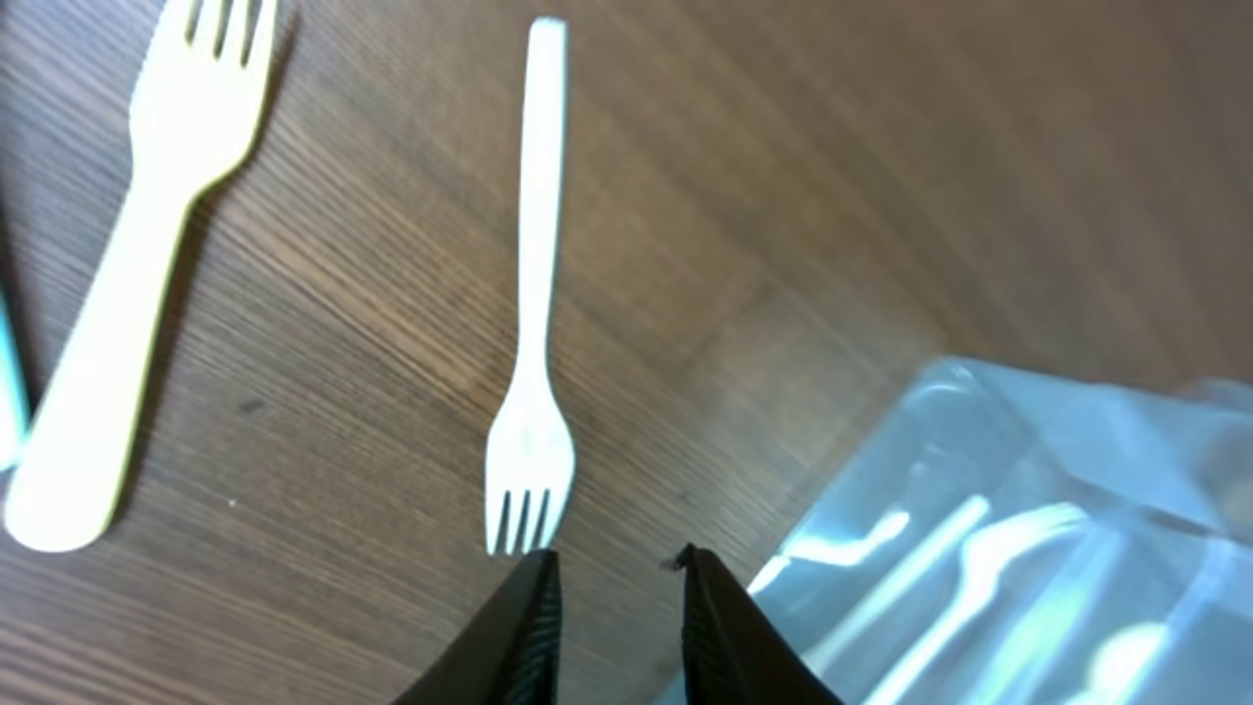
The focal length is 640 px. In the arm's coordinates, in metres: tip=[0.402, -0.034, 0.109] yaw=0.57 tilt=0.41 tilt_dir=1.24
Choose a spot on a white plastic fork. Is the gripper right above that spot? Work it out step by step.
White plastic fork: at (529, 472)
Going straight down, the gripper lands at: (504, 385)
Gap right in the image ≈ 0.007 m
Gap up in the image ≈ -0.031 m
Image right, in the arm's axes = (cos(yaw), sin(yaw)) = (cos(0.57), sin(0.57)) = (0.842, 0.540)
Image up, in the arm's axes = (-sin(yaw), cos(yaw)) = (-0.540, 0.842)
Move = gap right × image right + gap up × image up = 0.007 × (0.842, 0.540) + (-0.031) × (-0.540, 0.842) = (0.023, -0.022) m
Target = tip + move = (0.402, -0.034) + (0.023, -0.022) = (0.425, -0.056) m
Length of the move = √(0.023² + (-0.022)²) = 0.032 m
Lined up (within 0.02 m)? 0.032 ≥ 0.02, so no
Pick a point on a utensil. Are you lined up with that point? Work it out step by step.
Utensil: at (1020, 531)
Going straight down, the gripper lands at: (504, 385)
Gap right in the image ≈ 0.238 m
Gap up in the image ≈ -0.088 m
Image right, in the arm's axes = (cos(yaw), sin(yaw)) = (cos(0.57), sin(0.57)) = (0.842, 0.540)
Image up, in the arm's axes = (-sin(yaw), cos(yaw)) = (-0.540, 0.842)
Move = gap right × image right + gap up × image up = 0.238 × (0.842, 0.540) + (-0.088) × (-0.540, 0.842) = (0.248, 0.054) m
Target = tip + move = (0.402, -0.034) + (0.248, 0.054) = (0.650, 0.020) m
Length of the move = √(0.248² + 0.054²) = 0.254 m
Lined up (within 0.02 m)? 0.254 ≥ 0.02, so no
